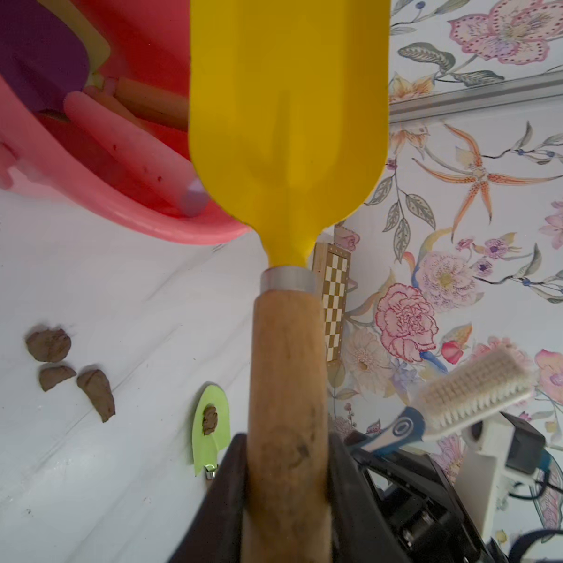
The brush at 489,384 length in inches? Roughly is fine. Just the number. 5
